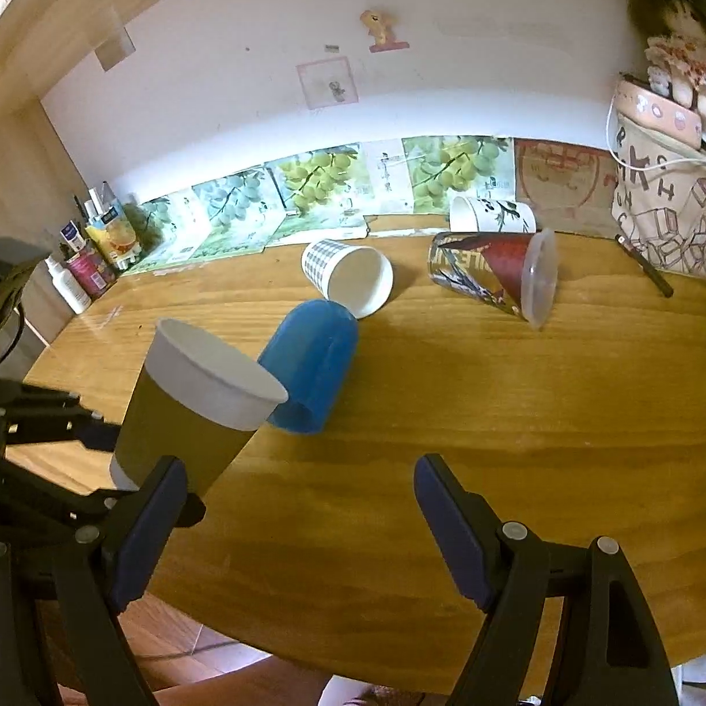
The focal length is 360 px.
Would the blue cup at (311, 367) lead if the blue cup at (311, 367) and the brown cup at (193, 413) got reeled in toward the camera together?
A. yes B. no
B
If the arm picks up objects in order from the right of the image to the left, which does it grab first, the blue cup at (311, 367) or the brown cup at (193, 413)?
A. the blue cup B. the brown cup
A
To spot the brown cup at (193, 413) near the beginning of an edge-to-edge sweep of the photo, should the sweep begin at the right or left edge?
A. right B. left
B
